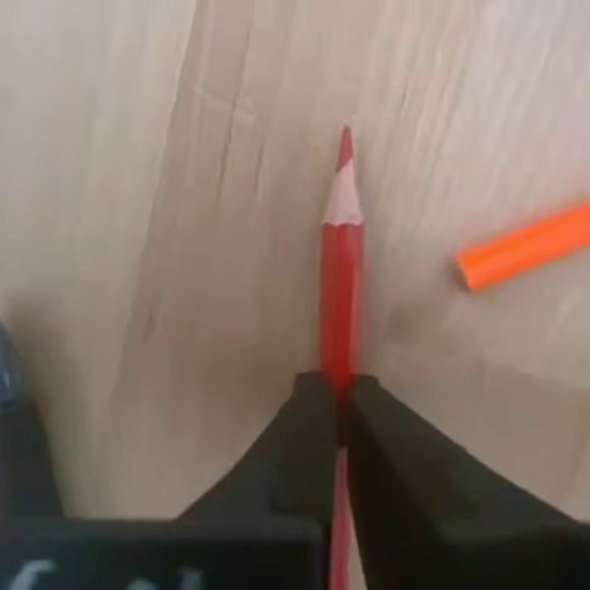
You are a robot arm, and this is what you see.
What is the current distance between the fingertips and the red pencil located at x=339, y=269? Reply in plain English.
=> The red pencil located at x=339, y=269 is located 1.1 in from the end effector's fingertips.
